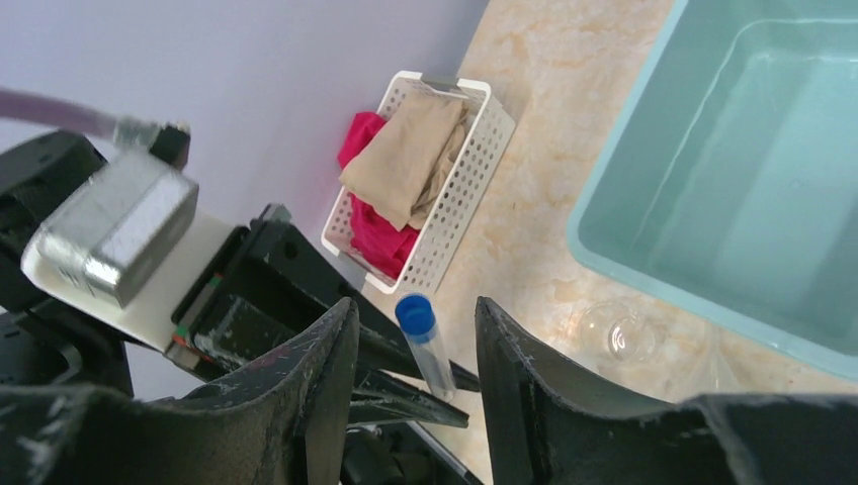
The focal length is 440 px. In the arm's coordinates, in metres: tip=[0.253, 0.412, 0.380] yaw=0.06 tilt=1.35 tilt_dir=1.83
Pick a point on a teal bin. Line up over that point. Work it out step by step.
Teal bin: at (713, 219)
Where the gripper would land: (672, 386)
Error right in the picture ≈ 0.068 m
Error up in the picture ≈ 0.147 m
Picture right, in the arm's axes = (cos(yaw), sin(yaw)) = (cos(0.06), sin(0.06)) = (0.998, 0.060)
Picture up, in the arm's axes = (-sin(yaw), cos(yaw)) = (-0.060, 0.998)
Move = error right * picture right + error up * picture up = 0.068 * (0.998, 0.060) + 0.147 * (-0.060, 0.998) = (0.059, 0.151) m
Target = tip + move = (0.253, 0.412) + (0.059, 0.151) = (0.312, 0.563) m
Length of the move = sqrt(0.059^2 + 0.151^2) = 0.162 m
Lined up before the move (within 0.02 m)? 0.162 >= 0.02, so no
